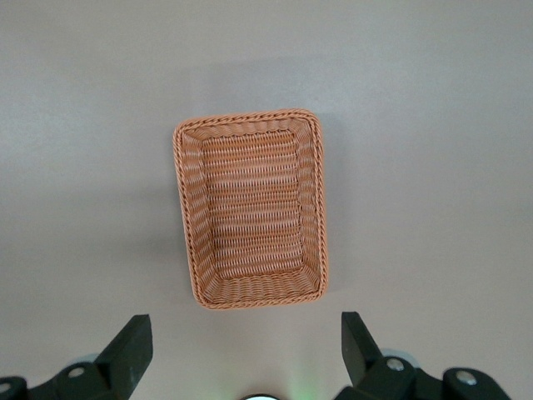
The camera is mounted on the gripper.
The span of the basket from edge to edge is 0.242 m.
